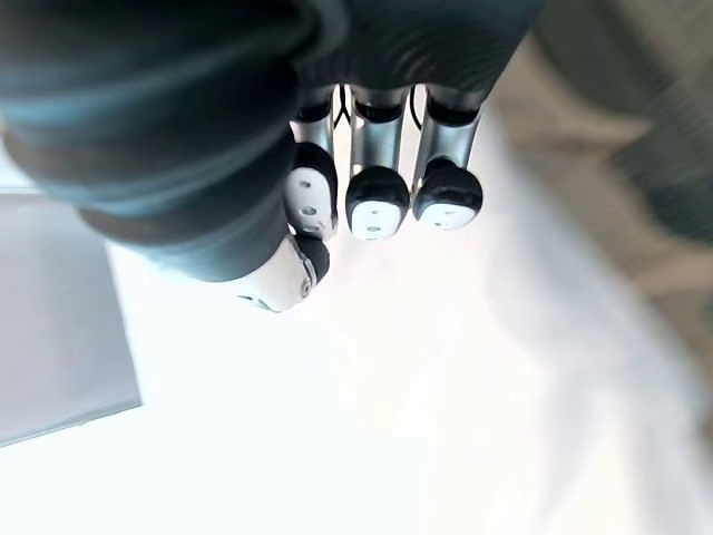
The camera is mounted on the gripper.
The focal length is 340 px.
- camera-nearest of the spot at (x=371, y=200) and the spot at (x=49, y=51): the spot at (x=49, y=51)
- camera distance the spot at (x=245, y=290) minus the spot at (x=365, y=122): -0.9 inches
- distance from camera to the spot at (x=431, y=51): 2.5 inches
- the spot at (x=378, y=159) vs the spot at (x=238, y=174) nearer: the spot at (x=238, y=174)
